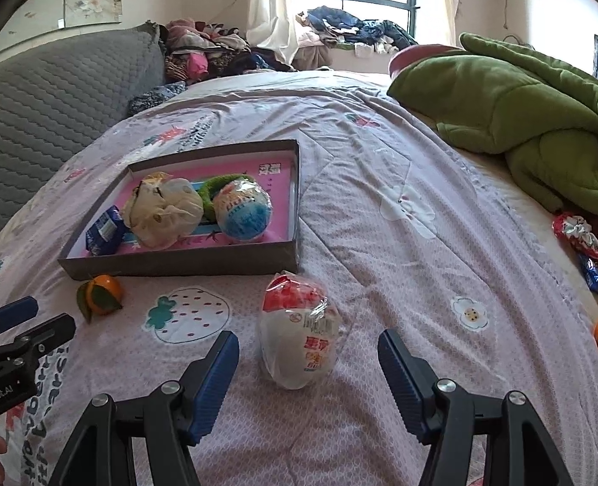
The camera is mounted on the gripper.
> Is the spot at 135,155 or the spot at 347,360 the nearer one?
Depth-wise, of the spot at 135,155 and the spot at 347,360, the nearer is the spot at 347,360.
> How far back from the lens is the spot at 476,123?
The spot at 476,123 is at a depth of 0.420 m.
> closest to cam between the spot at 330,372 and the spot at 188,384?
Weighing the spot at 330,372 against the spot at 188,384 for camera distance, the nearer is the spot at 188,384.
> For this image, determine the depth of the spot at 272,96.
The camera depth at the spot at 272,96 is 0.697 m.
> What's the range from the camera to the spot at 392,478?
Measured from the camera, the spot at 392,478 is 0.091 m away.
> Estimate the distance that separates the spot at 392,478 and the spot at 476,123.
The Euclidean distance from the spot at 392,478 to the spot at 476,123 measures 0.606 m.
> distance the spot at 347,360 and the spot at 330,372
The vector from the spot at 347,360 to the spot at 330,372 has a length of 0.015 m.
